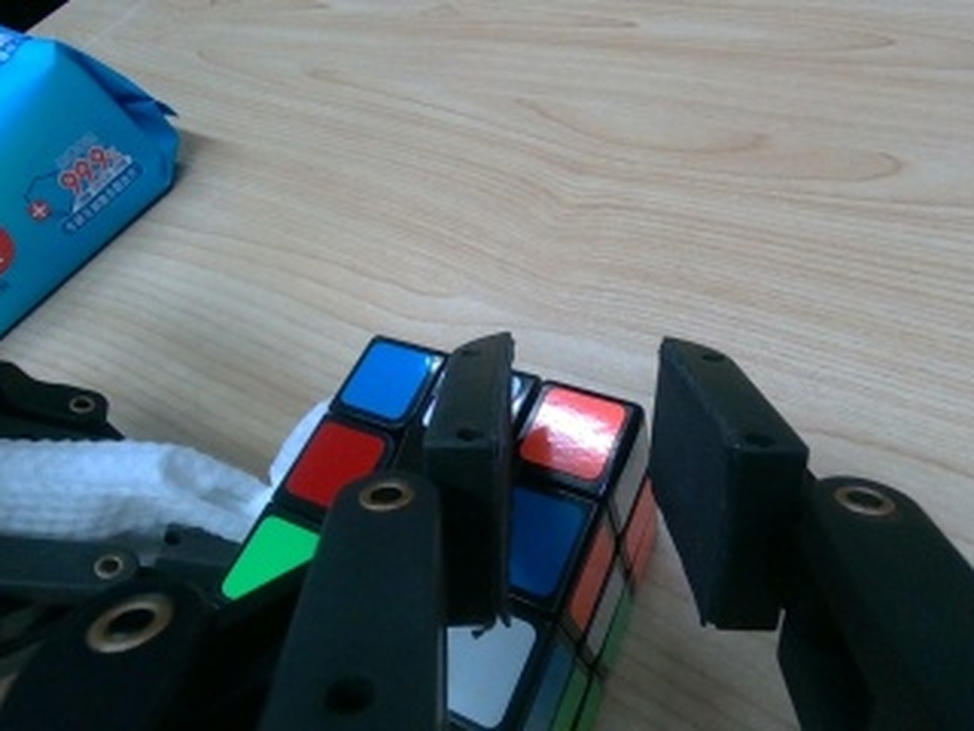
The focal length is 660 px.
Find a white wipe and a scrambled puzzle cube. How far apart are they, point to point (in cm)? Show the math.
White wipe: at (74, 491), depth ~ 12.2 cm
Scrambled puzzle cube: at (531, 662), depth ~ 8.1 cm
Difference in the image plane ~ 8.5 cm
Depth difference = 12.2 - 8.1 = 4.1 cm
Distance = sqrt(difference in the image plane**2 + depth difference**2) = sqrt(8.5**2 + 4.1**2) = 9.4 cm
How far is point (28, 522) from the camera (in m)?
0.12
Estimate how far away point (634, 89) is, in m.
0.25
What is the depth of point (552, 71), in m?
0.27
